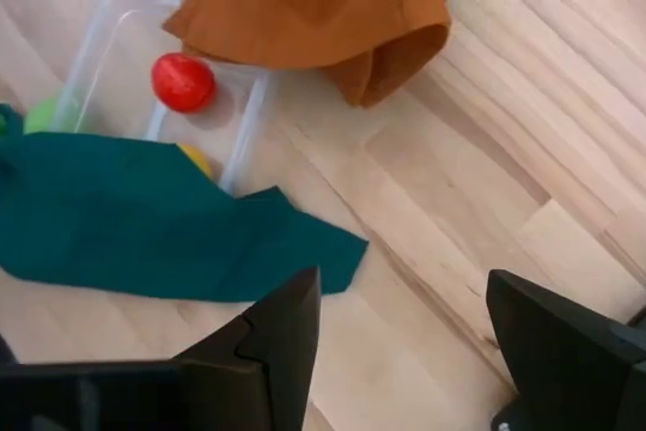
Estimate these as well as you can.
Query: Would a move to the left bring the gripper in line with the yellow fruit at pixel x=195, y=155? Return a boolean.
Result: True
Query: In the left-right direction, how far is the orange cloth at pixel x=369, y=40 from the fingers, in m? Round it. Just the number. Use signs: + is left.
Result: 0.01
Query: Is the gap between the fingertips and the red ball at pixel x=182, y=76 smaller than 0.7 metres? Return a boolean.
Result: True
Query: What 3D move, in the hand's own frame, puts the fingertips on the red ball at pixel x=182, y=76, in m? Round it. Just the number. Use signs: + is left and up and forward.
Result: 0.18, 0.06, 0.28
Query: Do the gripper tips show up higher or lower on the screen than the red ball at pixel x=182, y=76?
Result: Lower
